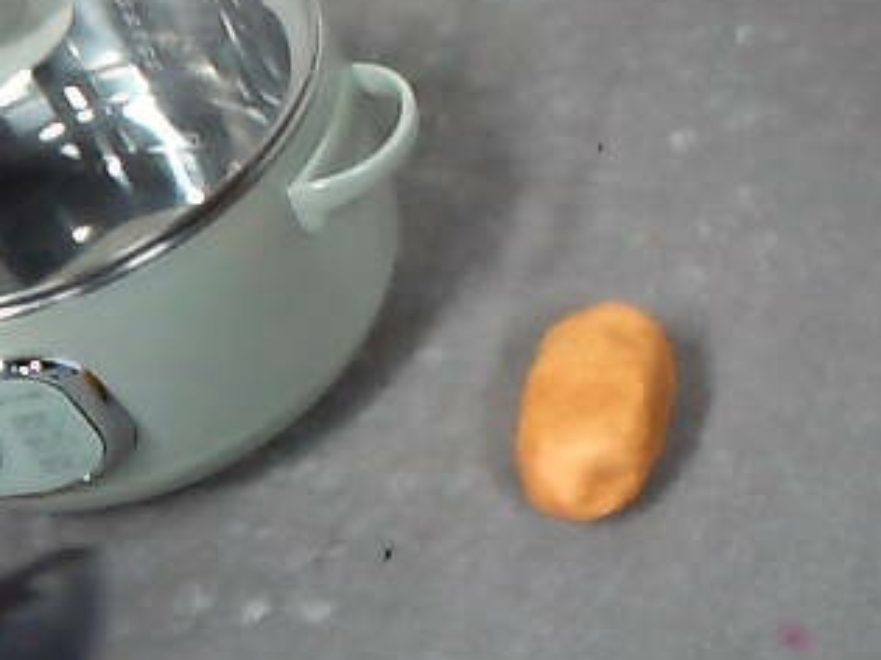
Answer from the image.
Compared with the pot seen at <48, 205>, is the potato the object that calls for a wider grip from the robot hand?
Answer:
no
To switch this shot from landscape to portrait, suppose you rotate it a quarter turn to the right, clockwise. Would the potato then sit below or above the lid?
Answer:
below
Does a push to the left in the image carry the potato toward or away from the lid?
Answer:
toward
Photographed from the same distance, which would take up fewer pixels in the image, the pot seen at <48, 205> or the potato?
Answer:
the potato
If the camera turned toward the pot seen at <48, 205> and badly overshot, from which edge of the view would the pot seen at <48, 205> leave, right or left?
Answer:
right
